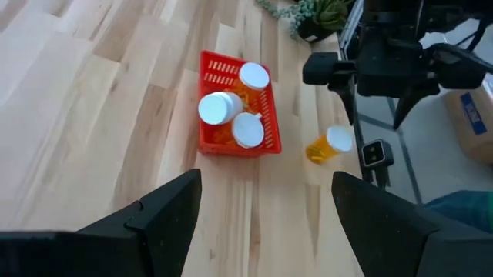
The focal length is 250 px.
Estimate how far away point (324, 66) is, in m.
0.319
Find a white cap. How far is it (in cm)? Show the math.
Position in the image: (254, 75)
Endpoints: (241, 69), (268, 83)
Apparent size = sqrt((268 - 241)^2 + (83 - 69)^2) = 30 px
Actual size ≈ 4.5 cm
Distance = focal length * actual size / apparent size = 250 * 4.5 / 30 = 37.5 cm
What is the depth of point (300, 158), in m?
0.428
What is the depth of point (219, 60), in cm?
37.2
